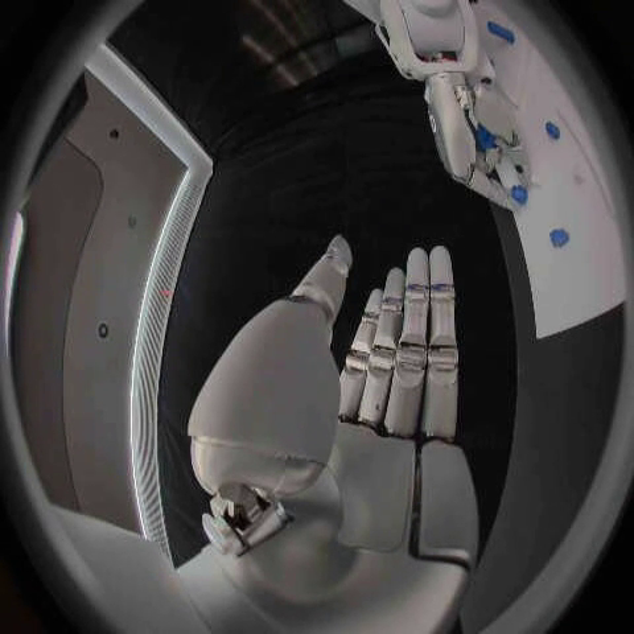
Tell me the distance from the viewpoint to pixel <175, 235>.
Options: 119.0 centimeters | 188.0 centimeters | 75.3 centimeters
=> 119.0 centimeters
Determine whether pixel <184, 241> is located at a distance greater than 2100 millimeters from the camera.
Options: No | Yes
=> No
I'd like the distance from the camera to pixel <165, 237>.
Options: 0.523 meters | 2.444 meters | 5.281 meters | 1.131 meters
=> 1.131 meters
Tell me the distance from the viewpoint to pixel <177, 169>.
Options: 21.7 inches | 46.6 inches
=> 46.6 inches
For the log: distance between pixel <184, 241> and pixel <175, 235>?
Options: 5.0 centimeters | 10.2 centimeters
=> 10.2 centimeters
